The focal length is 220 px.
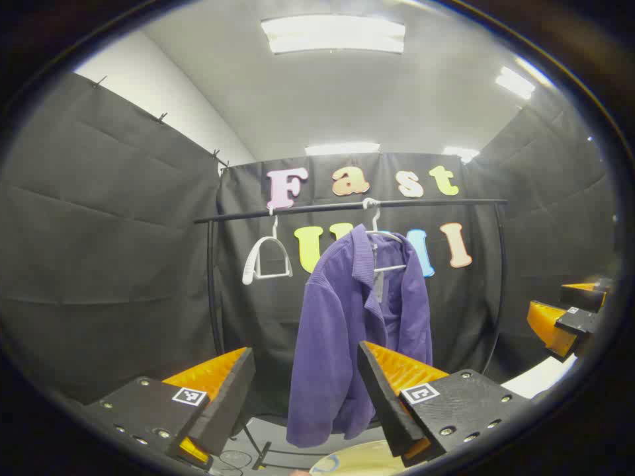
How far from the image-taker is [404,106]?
196.8cm

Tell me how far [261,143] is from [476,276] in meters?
3.210

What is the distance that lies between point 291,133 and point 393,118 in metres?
1.467

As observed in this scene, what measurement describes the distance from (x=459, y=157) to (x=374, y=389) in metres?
1.728

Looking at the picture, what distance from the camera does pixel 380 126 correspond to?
96.86 inches

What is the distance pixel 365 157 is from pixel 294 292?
1.168 metres

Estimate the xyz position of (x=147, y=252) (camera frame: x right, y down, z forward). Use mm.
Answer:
(-800, 79, 761)

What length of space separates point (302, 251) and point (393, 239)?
0.711 metres

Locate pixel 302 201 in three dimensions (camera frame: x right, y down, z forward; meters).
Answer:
(-0.094, -0.270, 1.347)

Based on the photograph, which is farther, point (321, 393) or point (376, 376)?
point (321, 393)

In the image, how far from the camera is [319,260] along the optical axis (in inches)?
15.83

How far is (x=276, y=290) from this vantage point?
3.775 feet

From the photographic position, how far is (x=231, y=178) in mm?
1448

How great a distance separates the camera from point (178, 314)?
871 mm

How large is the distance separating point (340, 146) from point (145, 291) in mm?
3145

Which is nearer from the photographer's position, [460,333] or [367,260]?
[367,260]

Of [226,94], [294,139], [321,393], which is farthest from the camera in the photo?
[294,139]

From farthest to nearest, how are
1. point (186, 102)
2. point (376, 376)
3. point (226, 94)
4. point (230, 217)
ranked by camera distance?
point (226, 94)
point (186, 102)
point (230, 217)
point (376, 376)

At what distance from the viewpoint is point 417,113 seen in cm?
202.9

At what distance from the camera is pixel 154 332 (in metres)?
0.687

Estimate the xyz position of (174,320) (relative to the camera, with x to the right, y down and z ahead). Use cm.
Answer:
(-73.1, 48.9, 83.3)

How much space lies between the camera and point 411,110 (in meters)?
2.005

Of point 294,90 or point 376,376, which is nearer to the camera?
point 376,376
